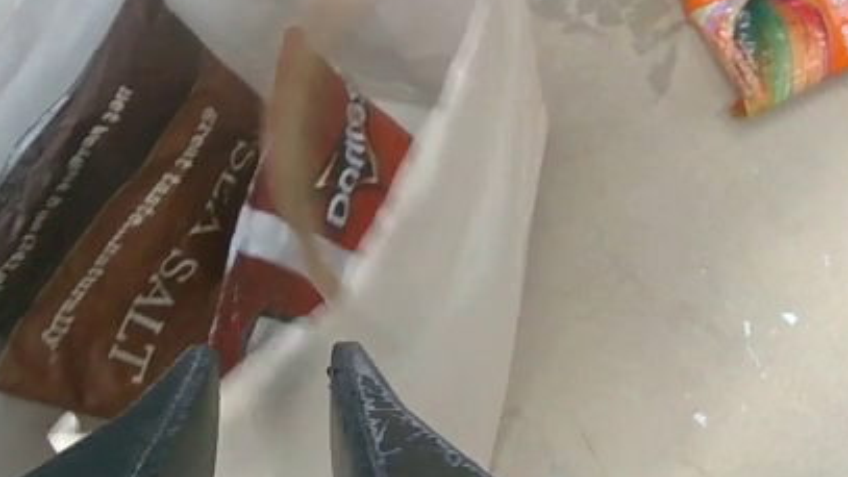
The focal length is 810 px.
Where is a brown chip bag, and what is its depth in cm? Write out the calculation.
Position in the image: (84, 280)
Edges: (19, 395), (218, 60)
Apparent size = √((218 - 19)² + (395 - 60)²) = 390 px
Actual size ≈ 16.1 cm
Depth = focal length · actual size / apparent size = 810 · 16.1 / 390 = 33.4 cm
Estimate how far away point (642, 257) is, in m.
0.448
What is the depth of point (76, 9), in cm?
29.7
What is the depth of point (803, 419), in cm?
41.1
